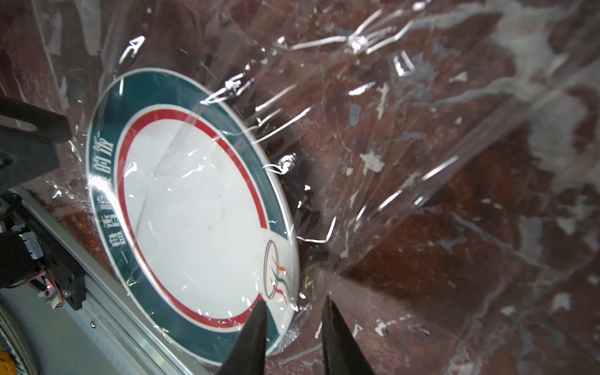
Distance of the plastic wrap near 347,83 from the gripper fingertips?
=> 95 millimeters, roughly.
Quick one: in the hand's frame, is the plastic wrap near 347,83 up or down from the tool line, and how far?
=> Shift 85 millimeters up.
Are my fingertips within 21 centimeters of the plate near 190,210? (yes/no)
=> yes
